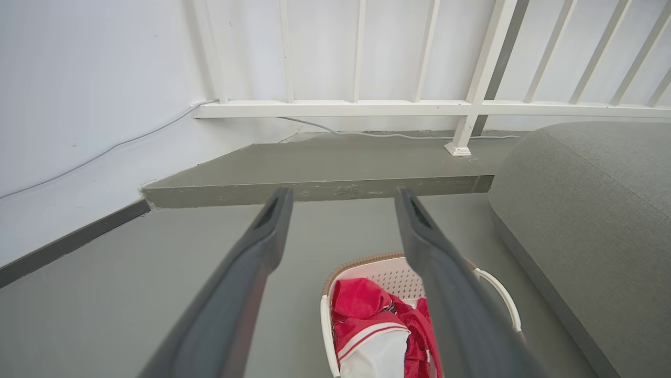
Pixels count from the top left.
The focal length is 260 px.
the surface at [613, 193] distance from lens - 377 mm
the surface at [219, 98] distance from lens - 723 mm
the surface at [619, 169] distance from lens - 391 mm
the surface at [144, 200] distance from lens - 717 mm
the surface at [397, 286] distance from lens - 517 mm
